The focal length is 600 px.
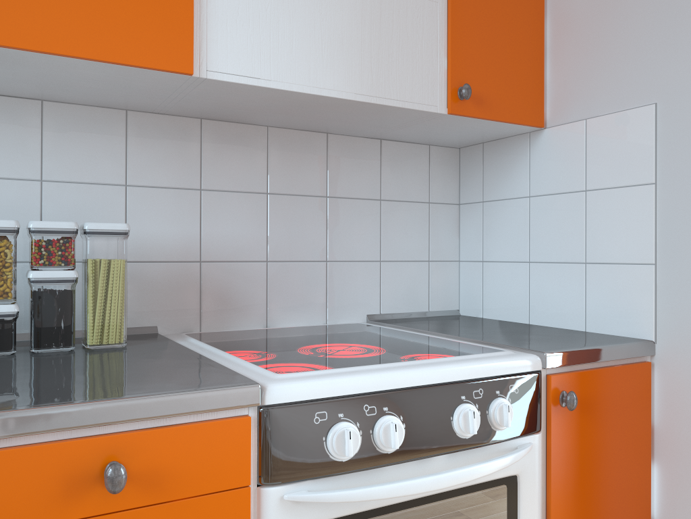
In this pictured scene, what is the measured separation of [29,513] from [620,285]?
132cm

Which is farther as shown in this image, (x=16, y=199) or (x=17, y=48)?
(x=16, y=199)

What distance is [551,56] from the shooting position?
65.0 inches

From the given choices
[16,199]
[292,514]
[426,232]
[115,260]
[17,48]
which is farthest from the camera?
[426,232]

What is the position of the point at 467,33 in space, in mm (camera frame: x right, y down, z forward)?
(357, -557, 1519)

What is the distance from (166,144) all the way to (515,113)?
92cm

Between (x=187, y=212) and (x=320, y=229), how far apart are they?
0.39m

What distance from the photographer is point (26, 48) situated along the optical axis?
1.03 meters

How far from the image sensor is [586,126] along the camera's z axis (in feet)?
5.07

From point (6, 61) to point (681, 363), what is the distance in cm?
152

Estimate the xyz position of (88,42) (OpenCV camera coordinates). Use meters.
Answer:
(-0.43, -0.38, 1.08)

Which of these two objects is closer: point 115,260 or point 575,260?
point 115,260

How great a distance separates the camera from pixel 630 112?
4.72 ft

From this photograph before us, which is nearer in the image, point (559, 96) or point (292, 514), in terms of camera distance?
point (292, 514)

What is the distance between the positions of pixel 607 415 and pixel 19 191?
1.39 meters

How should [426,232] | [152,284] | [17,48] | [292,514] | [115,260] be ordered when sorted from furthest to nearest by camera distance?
[426,232] → [152,284] → [115,260] → [17,48] → [292,514]

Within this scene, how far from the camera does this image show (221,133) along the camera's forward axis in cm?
158

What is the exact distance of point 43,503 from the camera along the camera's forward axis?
0.76m

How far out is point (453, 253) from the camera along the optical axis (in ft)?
6.43

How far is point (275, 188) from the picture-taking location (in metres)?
1.65

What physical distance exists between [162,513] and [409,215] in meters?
1.24

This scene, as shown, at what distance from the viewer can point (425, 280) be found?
190cm

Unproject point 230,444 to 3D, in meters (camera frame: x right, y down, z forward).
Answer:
(-0.14, 0.28, 0.89)
